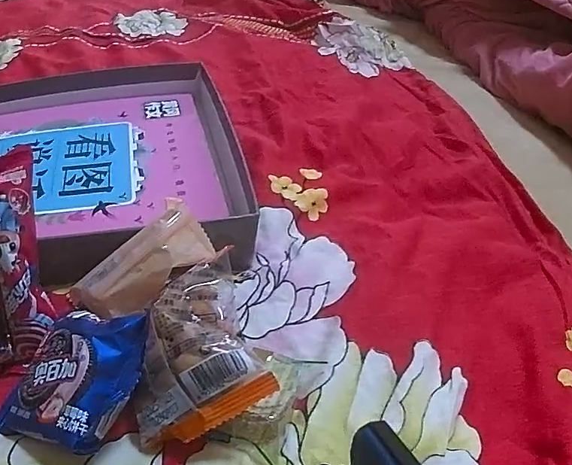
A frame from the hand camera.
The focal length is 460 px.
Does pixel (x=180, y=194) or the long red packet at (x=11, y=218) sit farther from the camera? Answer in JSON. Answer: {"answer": "pixel (x=180, y=194)"}
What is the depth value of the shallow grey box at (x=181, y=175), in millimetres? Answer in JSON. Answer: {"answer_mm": 316}
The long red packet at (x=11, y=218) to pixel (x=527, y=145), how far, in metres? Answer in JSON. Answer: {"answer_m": 0.521}
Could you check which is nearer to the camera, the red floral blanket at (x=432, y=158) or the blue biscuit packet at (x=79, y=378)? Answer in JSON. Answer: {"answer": "blue biscuit packet"}
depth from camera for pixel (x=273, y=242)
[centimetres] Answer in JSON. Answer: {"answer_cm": 28.5}
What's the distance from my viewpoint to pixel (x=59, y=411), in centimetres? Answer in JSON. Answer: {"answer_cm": 15.0}
